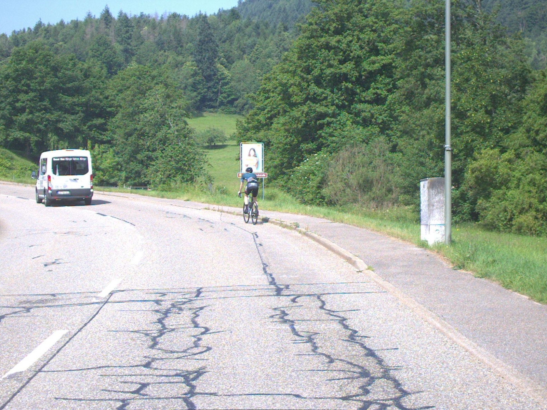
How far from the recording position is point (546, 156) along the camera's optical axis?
6357cm

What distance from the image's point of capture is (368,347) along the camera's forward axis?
10.2 meters

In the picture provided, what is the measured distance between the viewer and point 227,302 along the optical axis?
14081mm

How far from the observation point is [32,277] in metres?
18.5

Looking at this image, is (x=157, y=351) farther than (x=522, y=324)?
No

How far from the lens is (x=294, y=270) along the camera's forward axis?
58.7 ft

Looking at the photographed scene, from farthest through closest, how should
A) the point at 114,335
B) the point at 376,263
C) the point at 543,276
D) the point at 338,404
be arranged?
the point at 376,263 → the point at 543,276 → the point at 114,335 → the point at 338,404

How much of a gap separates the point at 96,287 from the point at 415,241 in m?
7.82

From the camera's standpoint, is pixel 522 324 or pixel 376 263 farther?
pixel 376 263

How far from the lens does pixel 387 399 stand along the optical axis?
7848 mm

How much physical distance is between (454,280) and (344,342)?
17.6 ft

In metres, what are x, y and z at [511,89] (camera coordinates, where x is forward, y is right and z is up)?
(77.30, 15.67, 7.52)

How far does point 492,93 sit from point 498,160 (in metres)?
9.31

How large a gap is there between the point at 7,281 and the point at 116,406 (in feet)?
34.4

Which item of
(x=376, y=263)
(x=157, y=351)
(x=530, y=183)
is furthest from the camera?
(x=530, y=183)

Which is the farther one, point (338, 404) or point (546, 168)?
point (546, 168)

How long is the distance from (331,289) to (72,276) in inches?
194

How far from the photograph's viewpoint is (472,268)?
56.7 feet

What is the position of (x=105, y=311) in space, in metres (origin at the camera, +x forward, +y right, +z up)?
(13.56, -1.95, -1.23)

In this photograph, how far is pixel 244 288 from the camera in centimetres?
1566

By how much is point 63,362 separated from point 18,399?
165 centimetres

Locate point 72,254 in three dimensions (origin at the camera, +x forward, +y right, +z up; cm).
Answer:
(2330, -401, -98)

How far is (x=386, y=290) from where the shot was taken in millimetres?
14913
